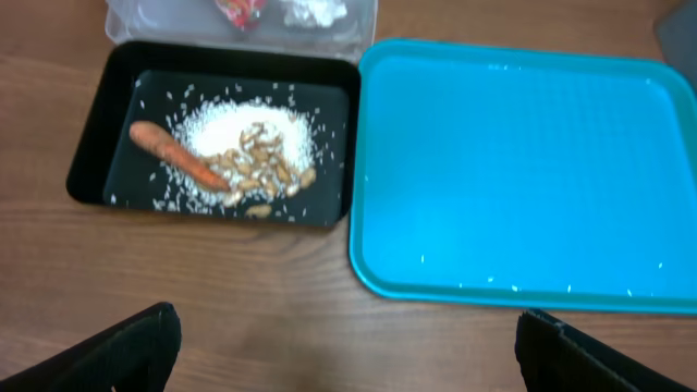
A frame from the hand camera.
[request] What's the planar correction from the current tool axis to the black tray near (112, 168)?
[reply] left by 9.9 in / down by 2.5 in
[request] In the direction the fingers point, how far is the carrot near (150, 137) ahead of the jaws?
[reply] 10.9 in
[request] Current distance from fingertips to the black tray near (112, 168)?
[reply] 14.9 in
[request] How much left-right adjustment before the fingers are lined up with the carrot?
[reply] left by 8.0 in
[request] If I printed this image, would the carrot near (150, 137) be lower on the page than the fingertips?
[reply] no
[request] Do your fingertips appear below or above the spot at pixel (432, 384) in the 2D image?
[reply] above
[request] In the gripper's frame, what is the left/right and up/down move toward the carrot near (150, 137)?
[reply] left by 8.0 in / down by 1.2 in
